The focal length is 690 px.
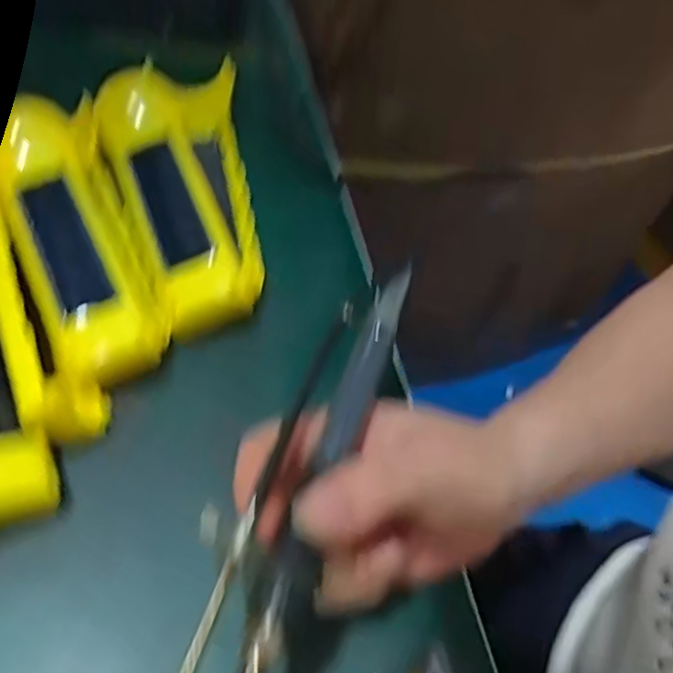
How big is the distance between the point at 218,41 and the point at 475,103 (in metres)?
0.510

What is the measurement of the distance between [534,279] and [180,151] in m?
1.178

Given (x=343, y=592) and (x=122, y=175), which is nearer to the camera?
(x=343, y=592)

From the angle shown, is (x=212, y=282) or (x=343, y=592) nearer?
(x=343, y=592)

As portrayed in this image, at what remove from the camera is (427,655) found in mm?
277

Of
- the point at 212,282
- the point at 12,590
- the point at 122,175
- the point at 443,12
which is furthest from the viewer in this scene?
the point at 443,12

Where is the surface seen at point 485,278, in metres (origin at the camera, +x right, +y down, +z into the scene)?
(0.315, -0.123, 1.453)

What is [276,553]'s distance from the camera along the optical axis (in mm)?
210

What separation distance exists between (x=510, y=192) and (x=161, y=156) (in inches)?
32.70

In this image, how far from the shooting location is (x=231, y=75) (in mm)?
418

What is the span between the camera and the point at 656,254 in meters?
1.332

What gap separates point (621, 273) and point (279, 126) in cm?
117.3

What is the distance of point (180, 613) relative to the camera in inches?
11.50

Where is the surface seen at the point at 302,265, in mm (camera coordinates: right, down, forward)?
(-18, -38, 363)

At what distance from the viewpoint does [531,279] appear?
1.443 metres

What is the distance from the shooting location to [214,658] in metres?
0.201

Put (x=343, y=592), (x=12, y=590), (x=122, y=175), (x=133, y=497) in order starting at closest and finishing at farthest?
(x=343, y=592) < (x=12, y=590) < (x=133, y=497) < (x=122, y=175)

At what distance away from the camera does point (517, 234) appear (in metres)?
1.253

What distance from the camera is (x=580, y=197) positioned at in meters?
1.089

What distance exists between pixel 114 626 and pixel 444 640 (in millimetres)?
136

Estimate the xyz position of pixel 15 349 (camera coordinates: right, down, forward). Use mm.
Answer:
(-135, 6, 287)

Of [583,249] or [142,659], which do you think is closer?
[142,659]

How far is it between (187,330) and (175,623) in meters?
0.131
